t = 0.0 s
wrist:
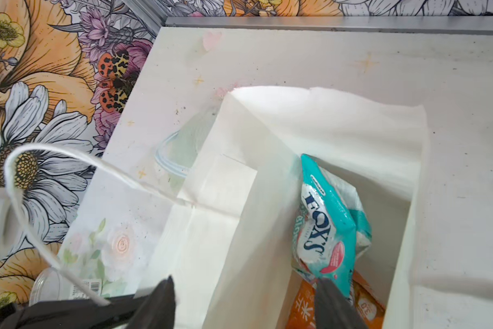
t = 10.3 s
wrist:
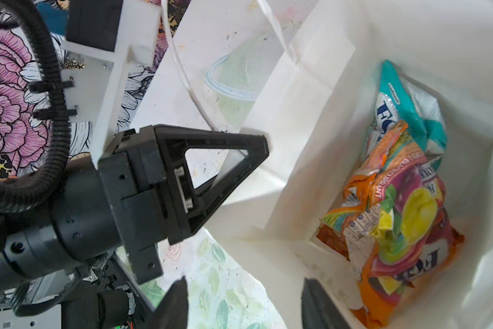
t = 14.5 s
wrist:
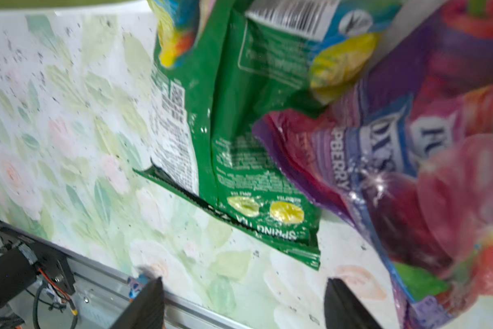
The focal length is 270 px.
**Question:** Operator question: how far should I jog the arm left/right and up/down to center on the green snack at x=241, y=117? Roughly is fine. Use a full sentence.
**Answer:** In the plane perpendicular to the gripper's axis, the tool must move to align with the green snack at x=241, y=117 by 0 millimetres to the right and 39 millimetres up.

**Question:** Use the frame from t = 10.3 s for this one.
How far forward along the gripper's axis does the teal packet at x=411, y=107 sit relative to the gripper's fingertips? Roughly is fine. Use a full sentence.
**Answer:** Ignoring sideways offset, the teal packet at x=411, y=107 is ahead of the fingertips along the approach axis by 177 millimetres.

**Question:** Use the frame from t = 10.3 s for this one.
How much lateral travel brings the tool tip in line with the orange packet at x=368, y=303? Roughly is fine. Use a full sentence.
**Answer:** Compared with the fingertips, the orange packet at x=368, y=303 sits off to the side by 102 millimetres to the right.

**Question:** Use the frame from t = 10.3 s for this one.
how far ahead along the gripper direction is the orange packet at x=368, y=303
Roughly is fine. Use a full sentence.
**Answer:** The approach-axis offset between the TCP and the orange packet at x=368, y=303 is 78 millimetres.

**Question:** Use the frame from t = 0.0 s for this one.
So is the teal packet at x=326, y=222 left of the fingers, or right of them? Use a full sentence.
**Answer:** Aligning the TCP with the teal packet at x=326, y=222 requires a shift to the right.

